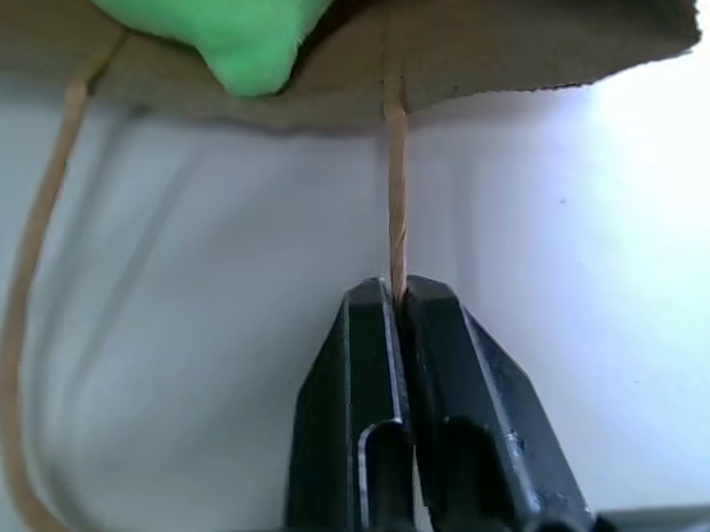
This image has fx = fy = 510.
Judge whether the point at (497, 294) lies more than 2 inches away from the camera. Yep.
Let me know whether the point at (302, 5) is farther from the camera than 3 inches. Yep.
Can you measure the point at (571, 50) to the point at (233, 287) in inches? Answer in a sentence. distance from the point at (571, 50) to the point at (233, 287) is roughly 3.6 inches
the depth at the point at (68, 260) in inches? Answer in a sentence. The camera sees the point at (68, 260) at a depth of 4.3 inches.
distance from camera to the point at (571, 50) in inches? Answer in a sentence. The camera sees the point at (571, 50) at a depth of 4.4 inches.
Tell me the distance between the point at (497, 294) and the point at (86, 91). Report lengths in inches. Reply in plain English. Straight-line distance, the point at (497, 294) to the point at (86, 91): 4.3 inches.
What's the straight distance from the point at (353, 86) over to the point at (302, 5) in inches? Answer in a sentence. The straight-line distance between the point at (353, 86) and the point at (302, 5) is 0.9 inches.
